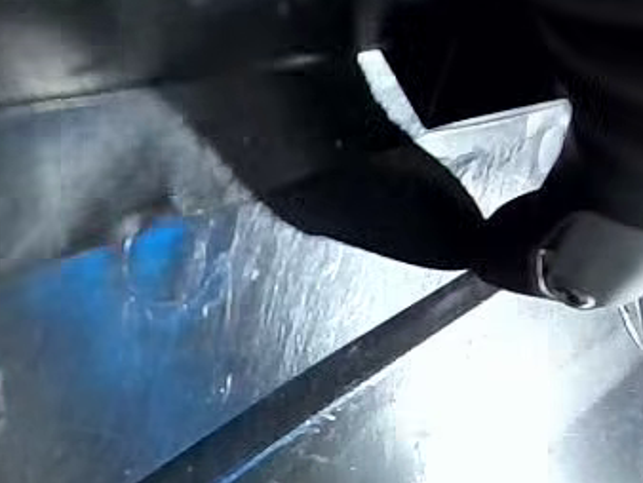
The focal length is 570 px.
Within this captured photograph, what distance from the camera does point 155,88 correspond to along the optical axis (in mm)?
80

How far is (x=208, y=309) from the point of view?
0.273ft

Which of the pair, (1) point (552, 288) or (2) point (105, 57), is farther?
(1) point (552, 288)

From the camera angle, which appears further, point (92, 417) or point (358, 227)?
point (358, 227)

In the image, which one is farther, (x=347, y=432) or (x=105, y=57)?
(x=347, y=432)

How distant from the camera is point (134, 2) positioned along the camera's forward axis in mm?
63

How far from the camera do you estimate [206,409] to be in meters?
0.082

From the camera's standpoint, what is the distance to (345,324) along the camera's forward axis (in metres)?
0.101

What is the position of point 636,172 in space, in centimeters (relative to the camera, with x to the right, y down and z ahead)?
(3.8, -0.8, 7.0)

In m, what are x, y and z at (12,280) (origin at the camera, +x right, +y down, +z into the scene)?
(-0.039, 0.005, 0.072)

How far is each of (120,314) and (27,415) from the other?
0.017 m

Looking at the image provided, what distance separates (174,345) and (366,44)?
54 mm

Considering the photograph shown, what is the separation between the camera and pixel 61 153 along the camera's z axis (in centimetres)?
7.5

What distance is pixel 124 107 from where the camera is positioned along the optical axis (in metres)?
0.079

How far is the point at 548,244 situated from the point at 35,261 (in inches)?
2.83

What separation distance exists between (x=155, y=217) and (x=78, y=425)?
1.18 inches

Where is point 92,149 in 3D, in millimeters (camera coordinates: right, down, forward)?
(-30, -12, 77)

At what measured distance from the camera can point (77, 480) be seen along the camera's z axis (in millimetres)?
73

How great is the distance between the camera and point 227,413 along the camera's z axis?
84 mm

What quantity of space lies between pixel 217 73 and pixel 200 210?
2.0 centimetres

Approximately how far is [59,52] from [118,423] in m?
0.046
